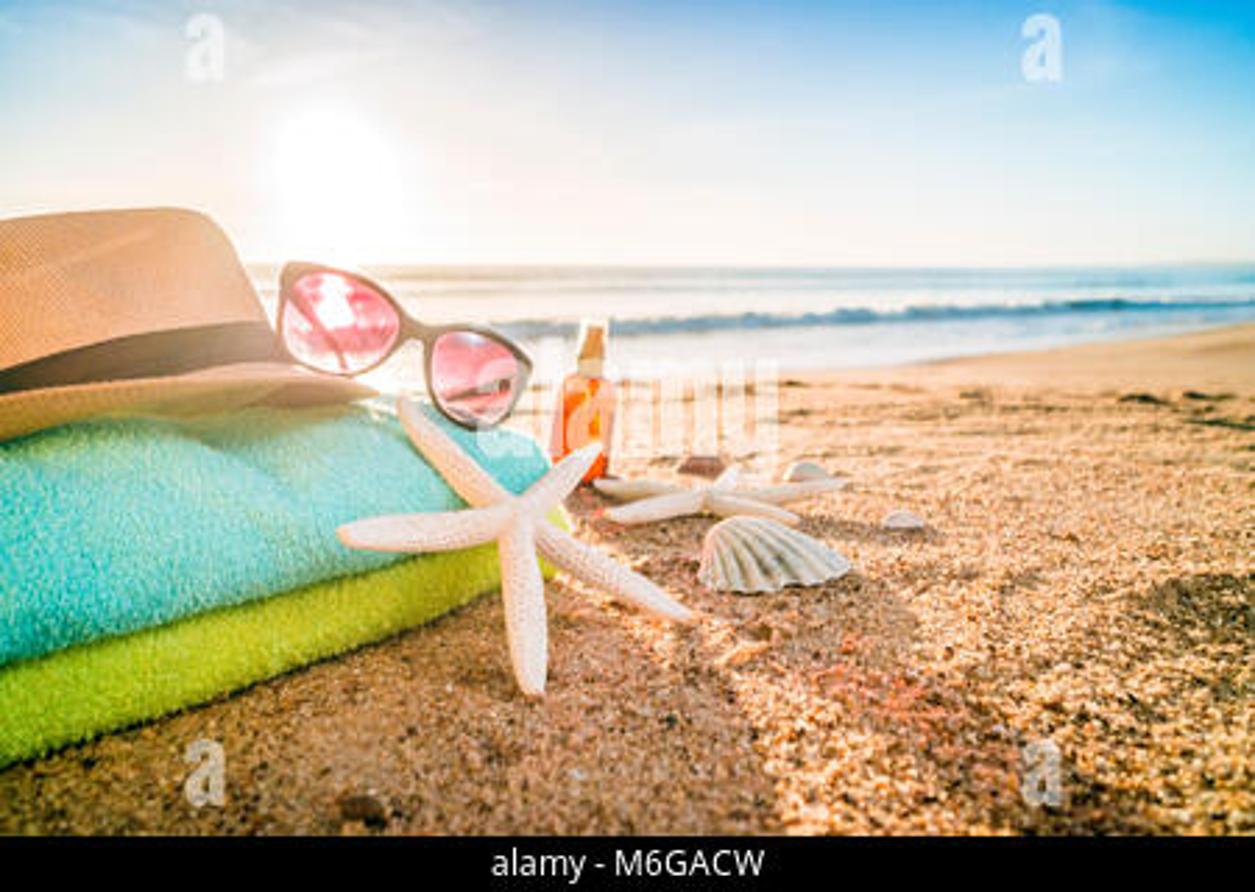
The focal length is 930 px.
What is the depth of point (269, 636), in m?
0.40
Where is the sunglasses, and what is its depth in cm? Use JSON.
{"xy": [380, 333], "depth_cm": 49.0}
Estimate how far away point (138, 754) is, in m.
0.36
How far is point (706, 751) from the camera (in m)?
0.37
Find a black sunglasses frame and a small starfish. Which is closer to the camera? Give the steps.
Black sunglasses frame: at (400, 338), depth ≈ 48.7 cm
Small starfish: at (511, 542), depth ≈ 43.4 cm
Depths: 43.4 < 48.7
Closer: small starfish
